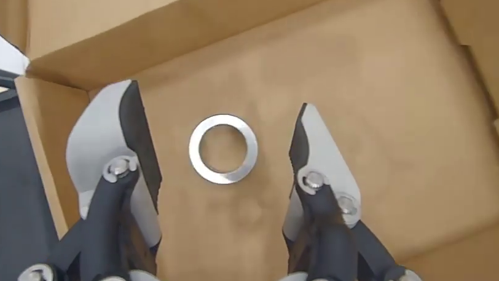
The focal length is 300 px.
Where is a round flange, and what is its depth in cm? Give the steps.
Position in the image: (217, 177)
Edge pixels: (223, 114), (223, 184)
Size in pixels = 184 - 114 = 70 px
Real size ~ 5.3 cm
Distance = focal length * real size / size in pixels = 300 * 5.3 / 70 = 22.7 cm
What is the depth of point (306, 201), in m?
0.09
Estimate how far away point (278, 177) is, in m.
0.23
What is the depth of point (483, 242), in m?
0.19
